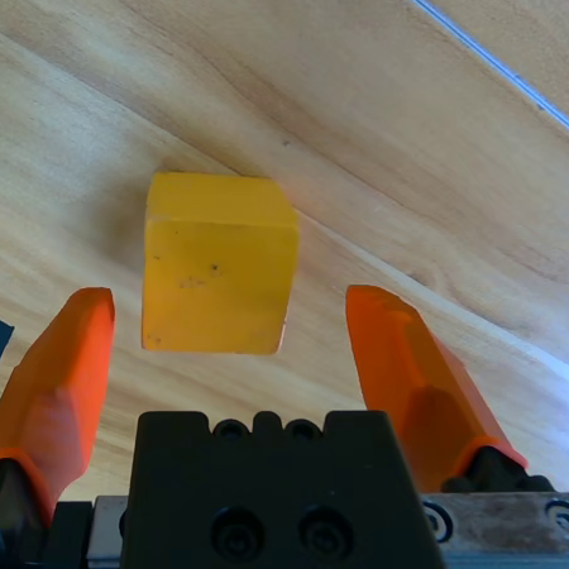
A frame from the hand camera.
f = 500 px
The span of the small solid yellow cube located at x=220, y=237 from edge to edge is 3.8 cm.
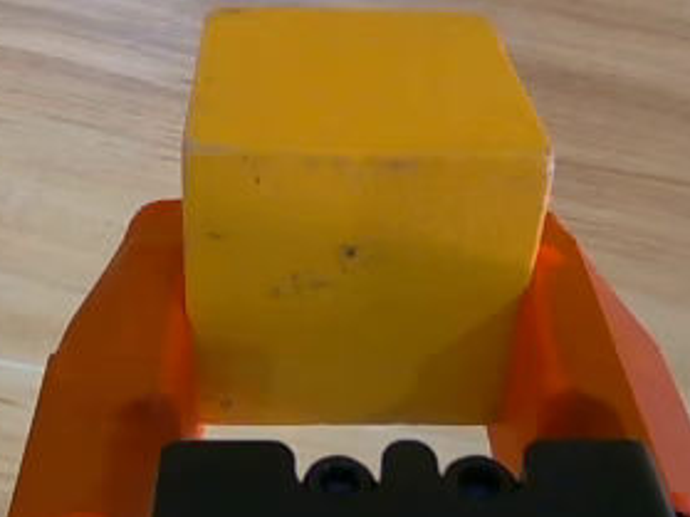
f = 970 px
The span of the yellow cube located at x=367, y=154 from edge to edge is 4.1 cm.
